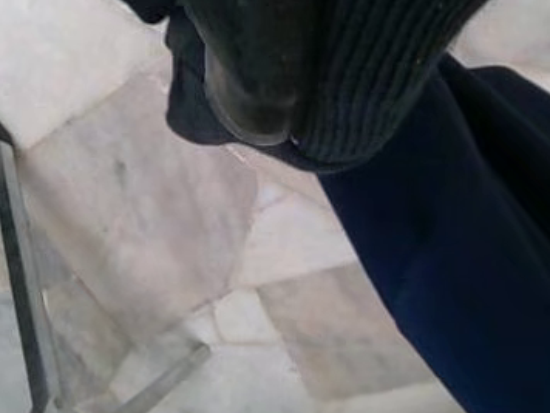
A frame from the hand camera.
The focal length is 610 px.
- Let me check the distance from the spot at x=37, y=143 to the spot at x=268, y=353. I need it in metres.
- Roughly 0.447 m.
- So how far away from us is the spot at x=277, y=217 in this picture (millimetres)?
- Depth: 820 mm.
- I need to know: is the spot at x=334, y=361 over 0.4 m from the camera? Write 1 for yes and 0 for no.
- 1
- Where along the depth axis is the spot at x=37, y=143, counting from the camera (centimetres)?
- The camera is 73.6 cm from the spot at x=37, y=143.
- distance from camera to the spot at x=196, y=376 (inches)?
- The spot at x=196, y=376 sits about 37.2 in away.
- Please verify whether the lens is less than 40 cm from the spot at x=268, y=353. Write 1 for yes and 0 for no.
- 0
